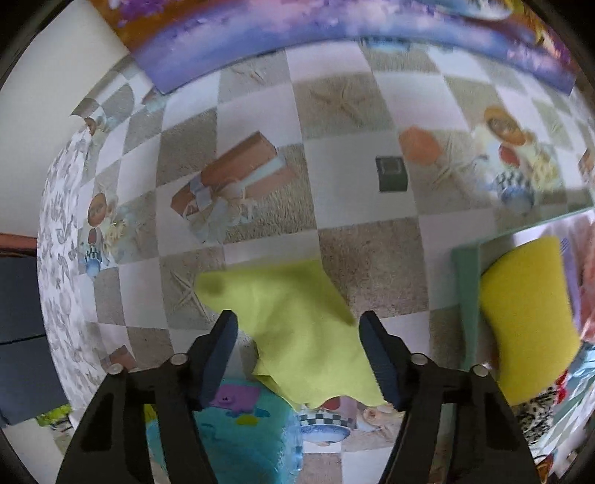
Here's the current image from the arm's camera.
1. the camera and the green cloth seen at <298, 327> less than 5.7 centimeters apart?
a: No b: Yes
a
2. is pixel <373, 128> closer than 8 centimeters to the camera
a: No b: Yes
a
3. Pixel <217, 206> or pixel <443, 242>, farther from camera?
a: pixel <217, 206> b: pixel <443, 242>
a
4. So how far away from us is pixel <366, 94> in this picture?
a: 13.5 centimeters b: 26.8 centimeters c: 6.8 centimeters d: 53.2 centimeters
a
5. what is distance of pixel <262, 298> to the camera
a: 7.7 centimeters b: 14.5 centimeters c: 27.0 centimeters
b
